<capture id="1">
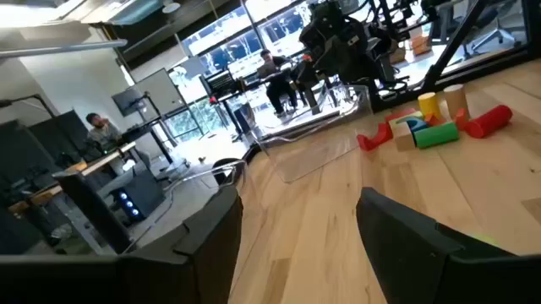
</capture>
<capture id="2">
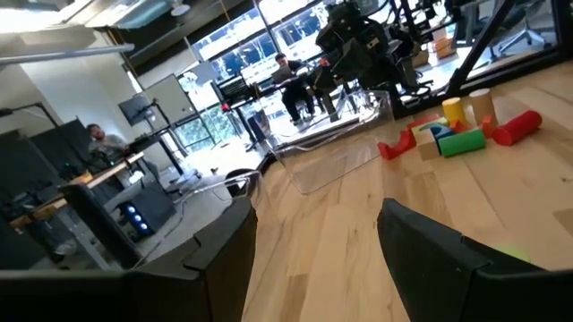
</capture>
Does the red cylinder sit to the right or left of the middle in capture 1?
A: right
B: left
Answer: A
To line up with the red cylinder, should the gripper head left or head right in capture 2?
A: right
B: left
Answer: A
